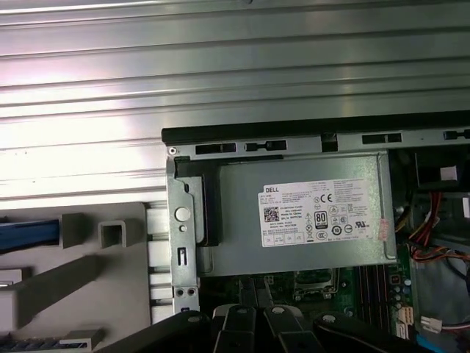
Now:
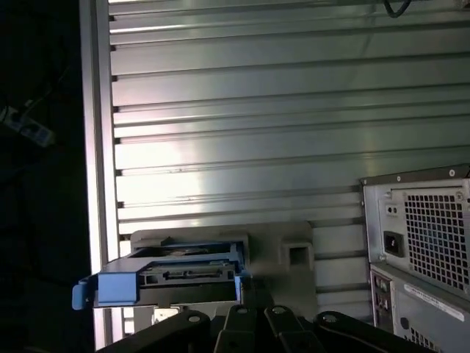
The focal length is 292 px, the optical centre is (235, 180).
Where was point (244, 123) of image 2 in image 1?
[84, 107]
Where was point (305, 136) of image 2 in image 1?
[143, 119]
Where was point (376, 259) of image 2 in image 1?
hidden
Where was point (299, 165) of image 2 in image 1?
[136, 147]
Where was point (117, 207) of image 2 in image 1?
out of view
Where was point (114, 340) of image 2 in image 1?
out of view
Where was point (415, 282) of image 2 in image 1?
hidden
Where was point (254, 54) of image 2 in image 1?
[97, 39]
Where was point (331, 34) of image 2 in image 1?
[173, 19]
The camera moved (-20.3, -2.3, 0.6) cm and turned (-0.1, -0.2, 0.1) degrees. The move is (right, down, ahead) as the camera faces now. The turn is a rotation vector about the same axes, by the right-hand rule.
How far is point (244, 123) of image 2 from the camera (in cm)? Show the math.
Same point in image 1: (84, 107)
Lens distortion: small
Without the rotation = (84, 107) rotated by (0.1, 0.2, -0.1) degrees = (85, 107)
Shift in x = 85 − 244 = -159 px
Pixels from centre = 85 − 235 = -150 px
Depth = (focal length × move right − pixels from centre × move ahead) ÷ shift = (292 × (-20.3) − (-150) × 0.6) ÷ (-159) = (-5927.6 − (-90)) ÷ (-159) = -5837.6 ÷ (-159) = 36.7 cm
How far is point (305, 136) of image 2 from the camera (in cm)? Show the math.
Same point in image 1: (143, 119)
Lens distortion: small
Without the rotation = (143, 119) rotated by (0.1, 0.2, -0.1) degrees = (144, 119)
Shift in x = 144 − 305 = -161 px
Pixels from centre = 144 − 235 = -91 px
Depth = (focal length × move right − pixels from centre × move ahead) ÷ shift = (292 × (-20.3) − (-91) × 0.6) ÷ (-161) = (-5927.6 − (-54.6)) ÷ (-161) = -5873 ÷ (-161) = 36.5 cm
